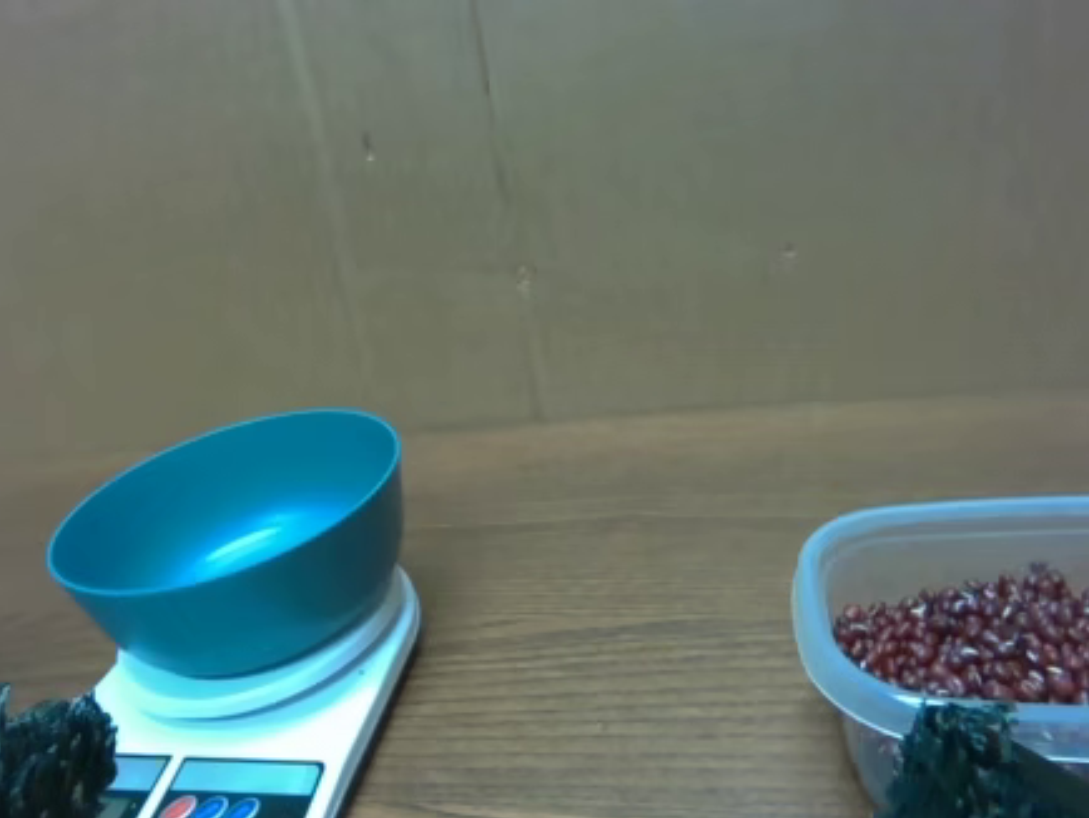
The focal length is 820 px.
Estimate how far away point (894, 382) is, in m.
0.58
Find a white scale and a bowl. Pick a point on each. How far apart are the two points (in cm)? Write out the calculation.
White scale: at (242, 748), depth ≈ 34.6 cm
Bowl: at (191, 598), depth ≈ 31.9 cm
Difference across the image ≈ 7.0 cm
Depth difference = 34.6 − 31.9 = 2.7 cm
Straight-line distance = √(difference across the image² + depth difference²) = √(7.0² + 2.7²) = 7.5 cm
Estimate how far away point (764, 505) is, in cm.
48.6
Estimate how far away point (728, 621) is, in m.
0.40
